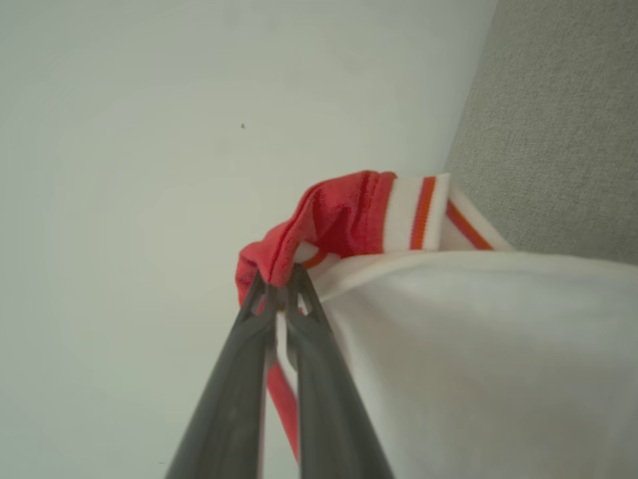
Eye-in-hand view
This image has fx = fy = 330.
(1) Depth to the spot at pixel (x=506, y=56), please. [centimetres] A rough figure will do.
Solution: 24 cm.
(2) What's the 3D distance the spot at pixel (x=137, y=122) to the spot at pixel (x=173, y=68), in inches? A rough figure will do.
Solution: 3 in.
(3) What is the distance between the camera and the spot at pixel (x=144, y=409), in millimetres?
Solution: 475 mm.
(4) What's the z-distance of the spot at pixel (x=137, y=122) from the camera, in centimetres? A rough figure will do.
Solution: 38 cm.
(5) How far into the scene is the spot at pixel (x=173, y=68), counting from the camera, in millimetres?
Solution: 374 mm.
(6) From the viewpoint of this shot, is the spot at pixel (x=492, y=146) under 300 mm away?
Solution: Yes.
